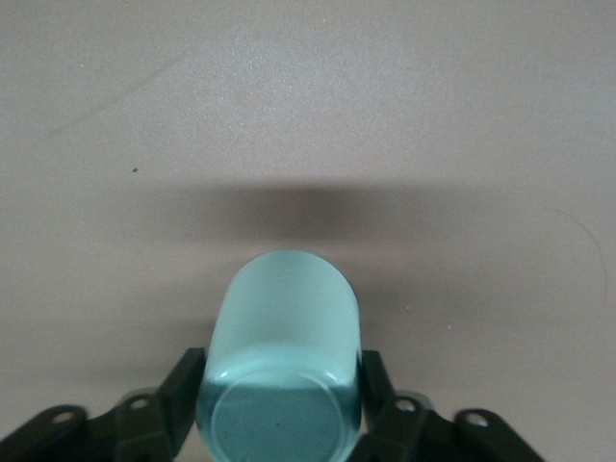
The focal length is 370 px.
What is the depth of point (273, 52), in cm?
17.1
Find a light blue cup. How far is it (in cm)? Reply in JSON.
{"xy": [279, 399], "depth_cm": 12.1}
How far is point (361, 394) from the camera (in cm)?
13.5
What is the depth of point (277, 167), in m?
0.182
